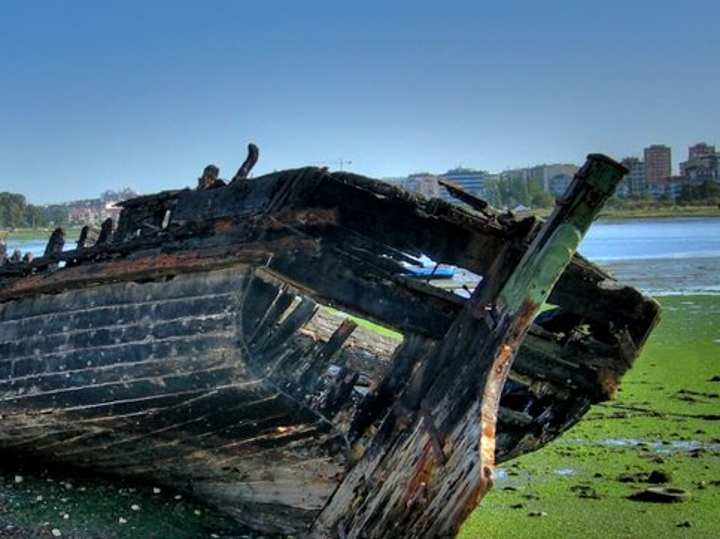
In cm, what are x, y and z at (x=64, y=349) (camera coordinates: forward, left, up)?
(893, 204, -55)

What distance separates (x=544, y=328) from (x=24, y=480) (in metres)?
4.01

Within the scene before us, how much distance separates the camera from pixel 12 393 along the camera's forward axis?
9323 millimetres

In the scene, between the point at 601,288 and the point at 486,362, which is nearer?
the point at 486,362

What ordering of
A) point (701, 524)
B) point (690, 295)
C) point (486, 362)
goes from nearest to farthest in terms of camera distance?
point (486, 362), point (701, 524), point (690, 295)

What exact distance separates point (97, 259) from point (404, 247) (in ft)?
7.43

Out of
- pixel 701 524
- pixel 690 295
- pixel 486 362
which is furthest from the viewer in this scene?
pixel 690 295

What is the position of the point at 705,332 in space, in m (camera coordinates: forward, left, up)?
(21.19, -5.43, -1.02)

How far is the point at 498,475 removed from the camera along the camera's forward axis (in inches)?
405

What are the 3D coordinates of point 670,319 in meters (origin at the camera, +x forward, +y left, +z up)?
(23.89, -5.49, -0.91)

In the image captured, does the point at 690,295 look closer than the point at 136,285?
No

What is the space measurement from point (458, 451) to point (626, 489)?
3.16 m

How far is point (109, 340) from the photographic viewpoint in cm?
864

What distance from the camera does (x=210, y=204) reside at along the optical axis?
816 cm

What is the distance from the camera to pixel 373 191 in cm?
762

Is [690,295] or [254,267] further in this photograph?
[690,295]

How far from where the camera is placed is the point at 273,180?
7817 mm

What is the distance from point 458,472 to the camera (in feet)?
21.8

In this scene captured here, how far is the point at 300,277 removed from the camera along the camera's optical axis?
7720mm

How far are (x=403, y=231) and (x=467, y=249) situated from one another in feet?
1.29

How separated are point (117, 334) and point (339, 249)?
1.82 metres

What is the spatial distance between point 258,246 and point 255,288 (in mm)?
324

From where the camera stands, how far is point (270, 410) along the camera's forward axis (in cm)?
808
